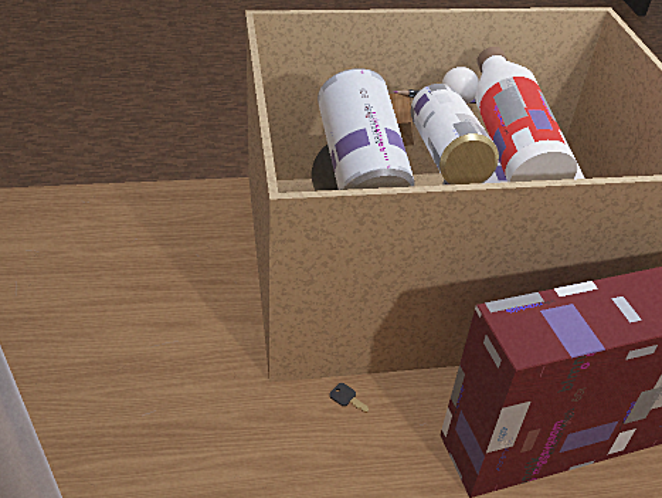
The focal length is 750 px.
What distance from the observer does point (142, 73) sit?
2381 millimetres

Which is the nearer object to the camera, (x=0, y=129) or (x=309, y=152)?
(x=309, y=152)

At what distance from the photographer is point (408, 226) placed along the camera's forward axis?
582 millimetres

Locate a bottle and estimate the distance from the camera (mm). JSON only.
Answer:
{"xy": [520, 122], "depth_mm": 683}

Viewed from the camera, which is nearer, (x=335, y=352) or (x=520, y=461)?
(x=520, y=461)

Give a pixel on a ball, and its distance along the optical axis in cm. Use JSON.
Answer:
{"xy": [462, 83], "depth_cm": 77.1}

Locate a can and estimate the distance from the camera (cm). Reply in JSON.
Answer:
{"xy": [363, 132], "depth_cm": 64.1}

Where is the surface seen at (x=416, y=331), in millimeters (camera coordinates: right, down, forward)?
(77, 74, 674)

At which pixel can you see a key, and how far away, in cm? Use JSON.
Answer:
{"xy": [346, 397], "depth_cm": 68.3}

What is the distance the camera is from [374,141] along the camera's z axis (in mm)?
636

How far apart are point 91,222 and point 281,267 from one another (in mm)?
338

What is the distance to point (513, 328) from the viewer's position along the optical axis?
1.737ft

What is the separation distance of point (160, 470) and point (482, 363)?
0.921ft

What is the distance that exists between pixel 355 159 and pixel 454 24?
25.6 cm

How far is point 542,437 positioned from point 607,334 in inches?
4.22

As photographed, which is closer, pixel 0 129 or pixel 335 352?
pixel 335 352

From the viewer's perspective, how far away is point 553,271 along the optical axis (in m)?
0.64

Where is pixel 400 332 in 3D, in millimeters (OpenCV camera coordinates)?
(62, 75, 672)

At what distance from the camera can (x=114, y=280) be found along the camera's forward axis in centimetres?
77.6

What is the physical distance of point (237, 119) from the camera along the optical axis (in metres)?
2.22

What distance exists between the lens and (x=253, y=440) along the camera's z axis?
0.65 meters
